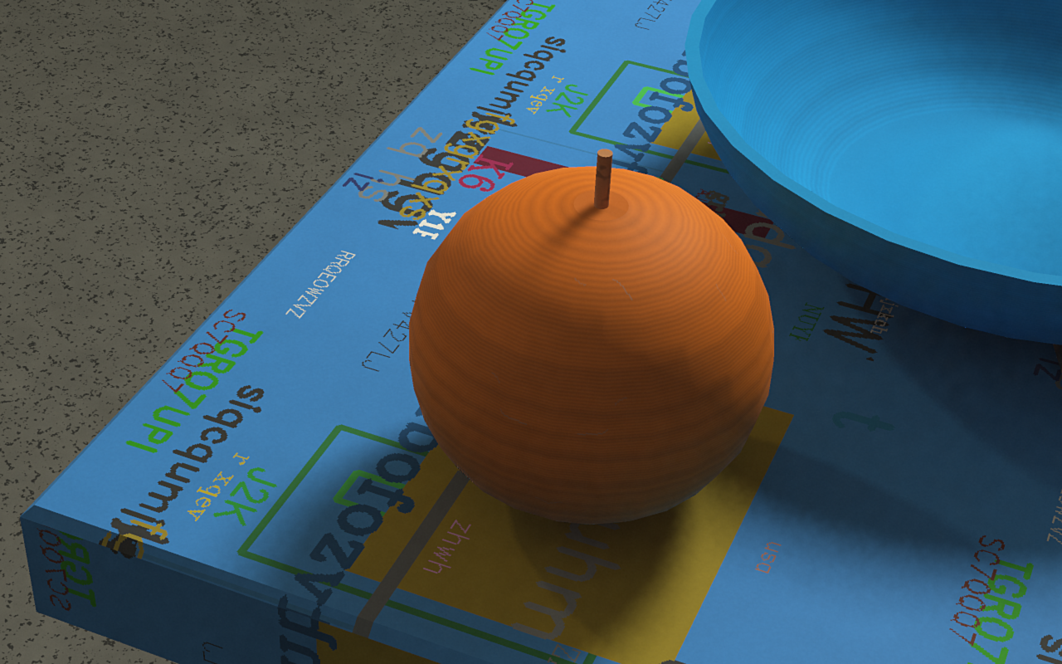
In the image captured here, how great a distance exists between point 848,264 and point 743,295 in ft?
0.167

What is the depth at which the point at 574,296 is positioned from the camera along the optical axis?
0.300 metres

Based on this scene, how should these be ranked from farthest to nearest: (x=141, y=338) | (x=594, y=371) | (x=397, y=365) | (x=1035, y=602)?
(x=141, y=338)
(x=397, y=365)
(x=1035, y=602)
(x=594, y=371)

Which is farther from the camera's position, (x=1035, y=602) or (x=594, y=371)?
(x=1035, y=602)

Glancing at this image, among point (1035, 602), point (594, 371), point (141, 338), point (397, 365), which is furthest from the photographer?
point (141, 338)

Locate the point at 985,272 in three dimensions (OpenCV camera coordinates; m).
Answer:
(0.081, -0.011, 0.334)

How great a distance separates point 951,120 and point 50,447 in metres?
1.093

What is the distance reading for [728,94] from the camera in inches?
16.15

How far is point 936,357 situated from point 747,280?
0.080 metres

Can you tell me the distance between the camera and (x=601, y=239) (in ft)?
1.002

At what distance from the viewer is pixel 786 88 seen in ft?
1.408

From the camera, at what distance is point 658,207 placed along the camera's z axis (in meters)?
0.314

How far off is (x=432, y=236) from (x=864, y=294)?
0.093 m

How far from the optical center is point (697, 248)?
310mm

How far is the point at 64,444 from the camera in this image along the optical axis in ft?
4.676

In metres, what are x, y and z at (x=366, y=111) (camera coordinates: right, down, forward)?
(-0.160, -0.214, 1.825)

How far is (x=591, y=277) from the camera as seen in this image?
30.1cm

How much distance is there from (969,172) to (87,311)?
122.5 cm

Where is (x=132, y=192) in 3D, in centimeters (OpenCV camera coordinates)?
(-36.0, -12.6, 169.9)

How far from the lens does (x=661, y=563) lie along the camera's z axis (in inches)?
12.97

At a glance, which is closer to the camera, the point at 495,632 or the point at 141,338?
the point at 495,632

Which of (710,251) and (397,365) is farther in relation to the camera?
(397,365)

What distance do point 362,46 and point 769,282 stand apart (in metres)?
1.571
